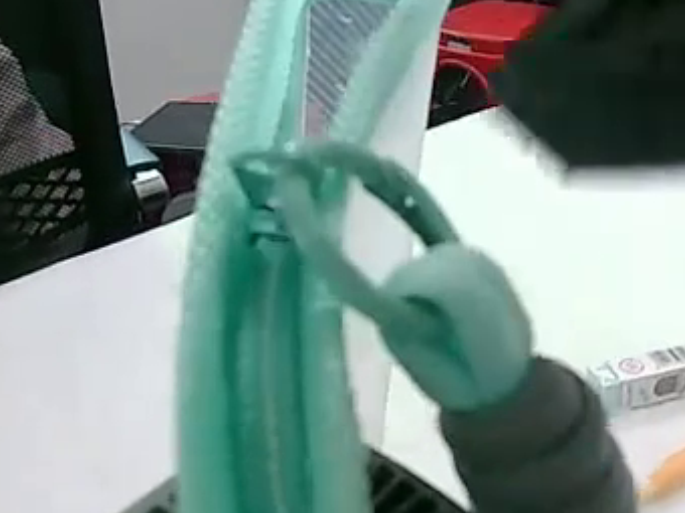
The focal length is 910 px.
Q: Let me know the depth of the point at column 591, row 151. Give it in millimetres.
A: I'd estimate 77 millimetres.
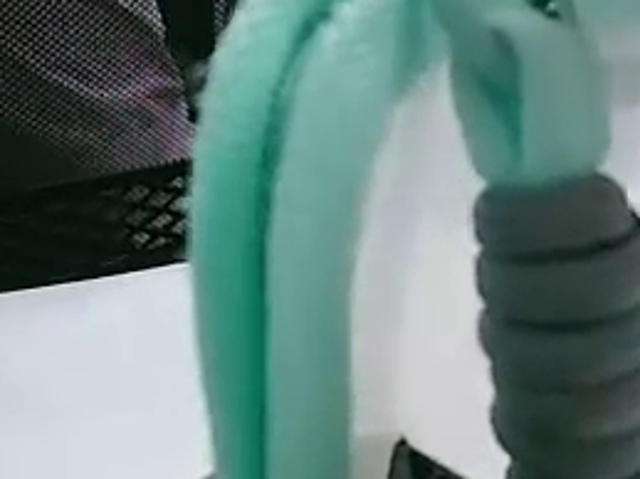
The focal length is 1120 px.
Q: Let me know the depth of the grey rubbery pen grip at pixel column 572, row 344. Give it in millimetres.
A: I'd estimate 100 millimetres.
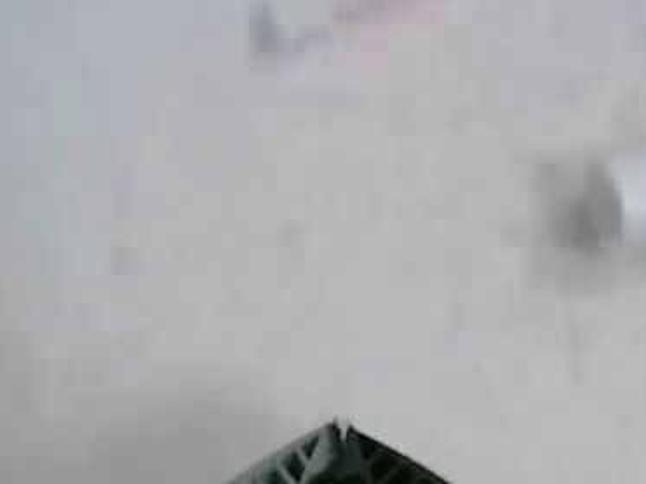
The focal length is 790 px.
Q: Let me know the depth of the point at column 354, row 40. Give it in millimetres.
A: I'd estimate 182 millimetres.
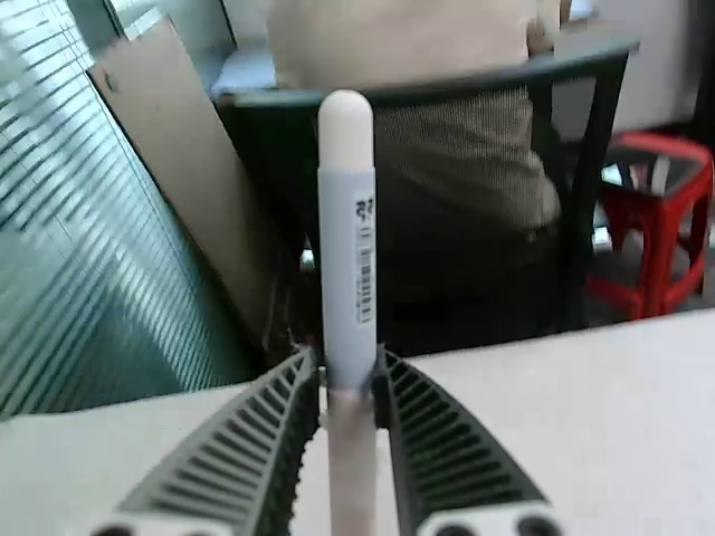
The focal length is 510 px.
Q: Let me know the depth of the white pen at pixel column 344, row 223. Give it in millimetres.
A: I'd estimate 121 millimetres.
